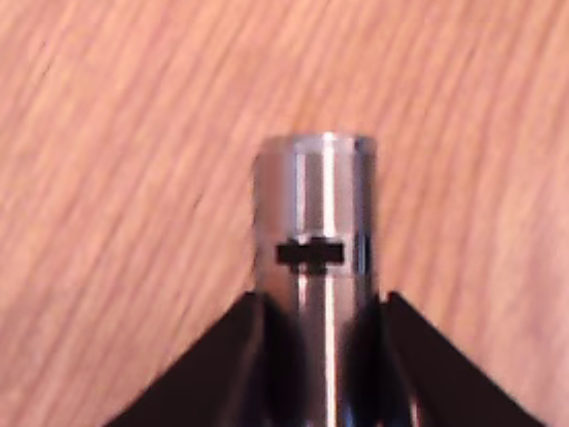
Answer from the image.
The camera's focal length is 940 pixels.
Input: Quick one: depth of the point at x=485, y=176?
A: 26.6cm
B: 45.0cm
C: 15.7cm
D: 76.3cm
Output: C
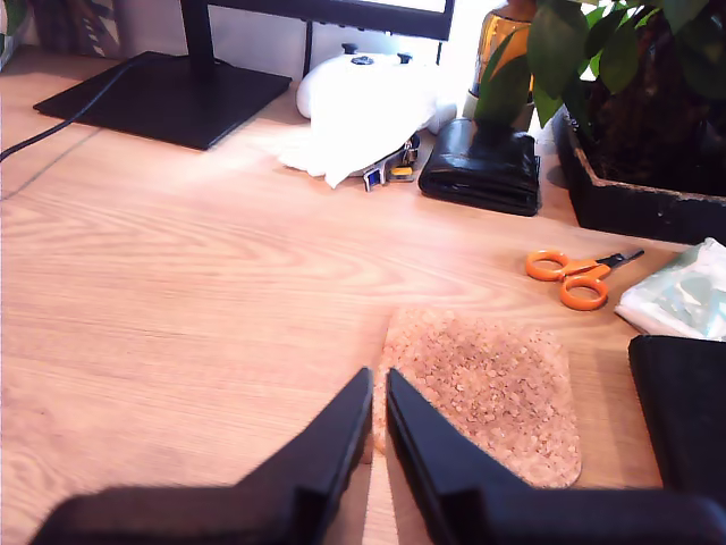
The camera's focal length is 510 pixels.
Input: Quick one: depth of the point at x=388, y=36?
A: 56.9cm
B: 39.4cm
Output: A
